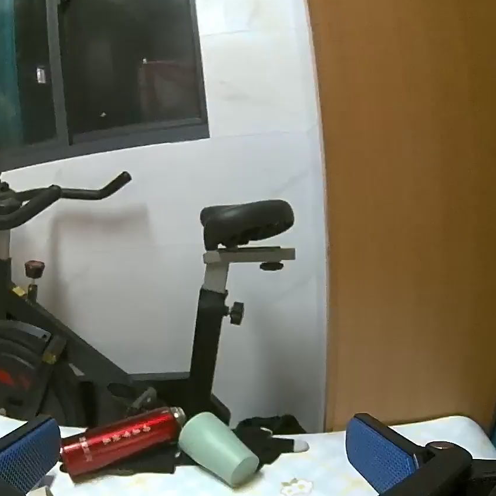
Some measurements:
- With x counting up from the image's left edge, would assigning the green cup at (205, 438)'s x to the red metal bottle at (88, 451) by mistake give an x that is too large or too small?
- too large
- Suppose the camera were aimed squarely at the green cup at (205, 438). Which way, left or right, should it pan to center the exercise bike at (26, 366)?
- left
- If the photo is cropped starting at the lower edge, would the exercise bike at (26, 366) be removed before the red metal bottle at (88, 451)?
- no
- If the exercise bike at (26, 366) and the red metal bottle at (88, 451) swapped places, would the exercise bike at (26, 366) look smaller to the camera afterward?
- no
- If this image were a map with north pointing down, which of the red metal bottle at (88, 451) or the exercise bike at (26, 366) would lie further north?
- the red metal bottle
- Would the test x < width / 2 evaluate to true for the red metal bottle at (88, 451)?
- yes
